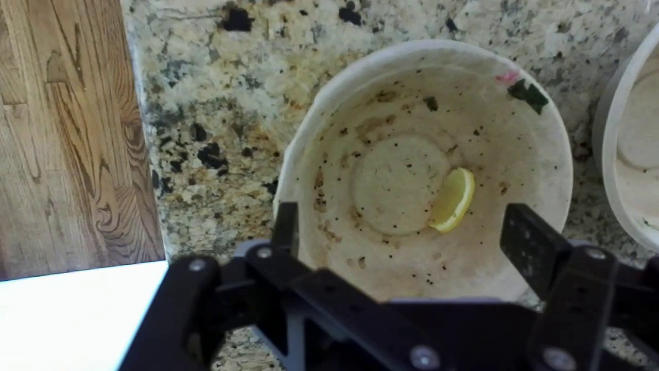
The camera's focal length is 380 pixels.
Q: What depth does the camera see the surface at <101, 313> at, in millimetres? Answer in JSON.
A: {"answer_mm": 1056}
Q: What's the front-to-back distance from the surface at <207, 286> to the surface at <13, 240>, relative to the camera, in millimetres? Answer in JSON.
A: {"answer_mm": 1027}
Q: Looking at this photo, is the surface at <110, 152> or the surface at <210, 213> farther from where the picture was taken? Answer in JSON.
A: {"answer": "surface at <110, 152>"}
